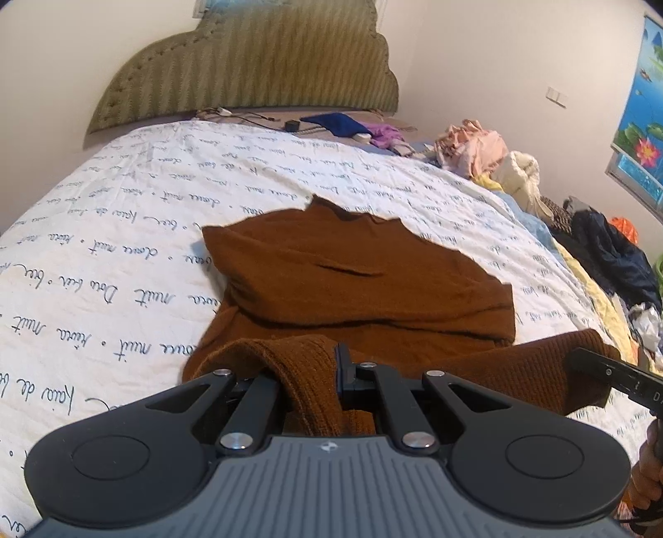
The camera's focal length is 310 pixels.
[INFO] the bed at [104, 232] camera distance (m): 0.31
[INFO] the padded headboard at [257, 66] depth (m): 1.05
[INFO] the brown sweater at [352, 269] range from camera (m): 0.39
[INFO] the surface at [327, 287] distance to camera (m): 0.35
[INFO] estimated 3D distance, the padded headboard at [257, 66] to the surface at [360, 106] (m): 0.91
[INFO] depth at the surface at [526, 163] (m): 0.92
